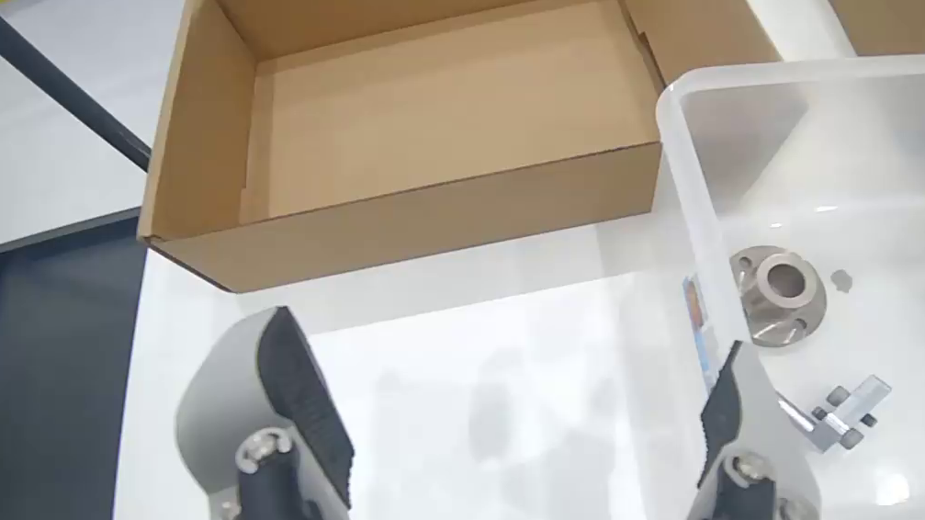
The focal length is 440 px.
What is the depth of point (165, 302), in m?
0.28
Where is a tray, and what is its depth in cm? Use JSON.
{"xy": [689, 140], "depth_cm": 16.7}
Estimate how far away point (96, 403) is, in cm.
49.5
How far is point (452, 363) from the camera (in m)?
0.25
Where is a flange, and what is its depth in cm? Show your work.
Pixel: (776, 289)
Endpoints: (769, 246), (796, 342)
Apparent span = √((796 - 769)² + (342 - 246)²) = 100 px
True span ≈ 5.3 cm
Depth = focal length · true span / apparent span = 440 · 5.3 / 100 = 23.3 cm
